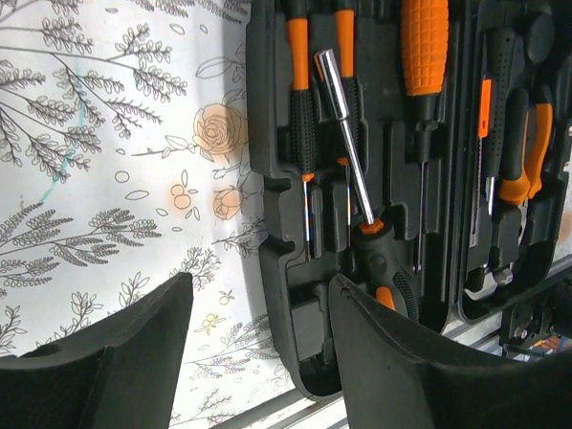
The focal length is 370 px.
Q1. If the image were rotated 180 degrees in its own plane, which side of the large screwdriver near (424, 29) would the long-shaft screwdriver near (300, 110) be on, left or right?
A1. right

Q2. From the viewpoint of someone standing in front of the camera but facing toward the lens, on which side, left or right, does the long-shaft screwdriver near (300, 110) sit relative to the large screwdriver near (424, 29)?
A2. right

